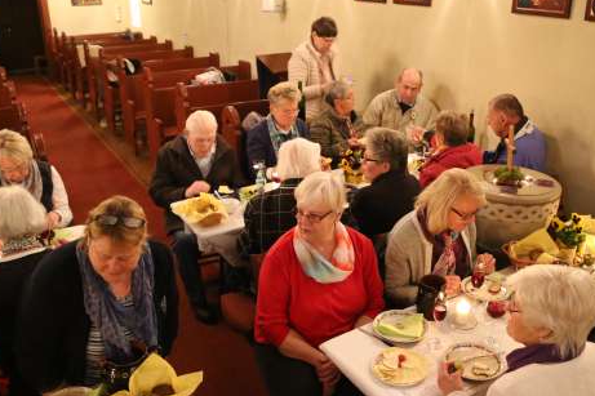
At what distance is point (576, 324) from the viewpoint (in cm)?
153

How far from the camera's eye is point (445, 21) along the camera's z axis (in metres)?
5.03

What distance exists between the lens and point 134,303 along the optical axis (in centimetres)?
225

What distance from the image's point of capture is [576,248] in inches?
113

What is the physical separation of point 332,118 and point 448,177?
228 centimetres

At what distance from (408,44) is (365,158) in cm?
276

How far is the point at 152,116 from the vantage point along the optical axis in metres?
6.67

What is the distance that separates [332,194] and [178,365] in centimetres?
178

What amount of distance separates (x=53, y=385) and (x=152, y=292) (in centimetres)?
51

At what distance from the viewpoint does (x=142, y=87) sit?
7086 millimetres

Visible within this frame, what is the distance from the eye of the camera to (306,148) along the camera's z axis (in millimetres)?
3120

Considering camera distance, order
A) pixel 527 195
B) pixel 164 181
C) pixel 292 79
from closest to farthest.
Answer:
pixel 527 195, pixel 164 181, pixel 292 79

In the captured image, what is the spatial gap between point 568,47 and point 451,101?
1.30 meters

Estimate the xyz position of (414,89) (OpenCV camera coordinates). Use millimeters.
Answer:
(1058, -973, 4944)

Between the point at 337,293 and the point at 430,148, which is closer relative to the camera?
the point at 337,293

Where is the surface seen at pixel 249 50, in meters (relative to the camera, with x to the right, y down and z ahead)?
(-0.73, -2.26, 8.67)

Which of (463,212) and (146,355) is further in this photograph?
(463,212)

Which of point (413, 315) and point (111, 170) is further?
point (111, 170)

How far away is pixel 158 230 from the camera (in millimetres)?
5327

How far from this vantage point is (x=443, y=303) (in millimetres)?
2402

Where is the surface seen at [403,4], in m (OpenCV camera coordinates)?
(1.05, -1.91, 5.49)

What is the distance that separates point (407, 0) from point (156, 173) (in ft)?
10.0

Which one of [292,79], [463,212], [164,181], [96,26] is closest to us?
[463,212]
